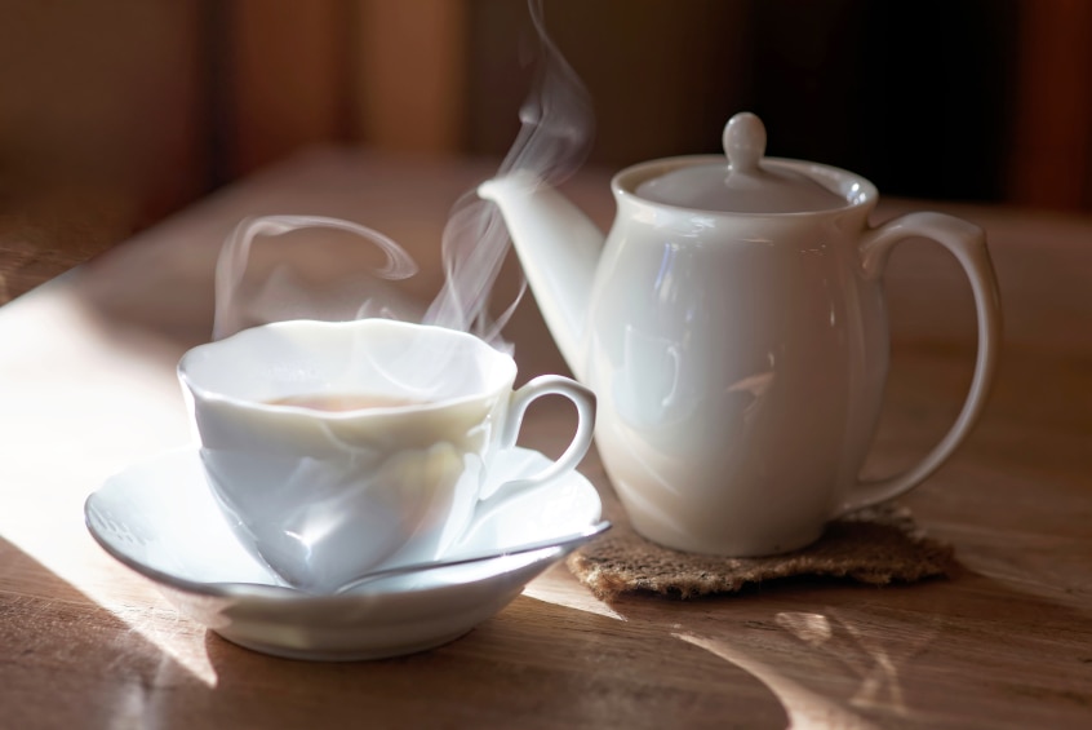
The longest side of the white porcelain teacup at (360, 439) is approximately 4.8 inches.
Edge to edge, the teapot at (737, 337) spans 7.1 inches.
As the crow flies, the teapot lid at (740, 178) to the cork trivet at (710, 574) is 5.6 inches.
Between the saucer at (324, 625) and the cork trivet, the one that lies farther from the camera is the cork trivet.
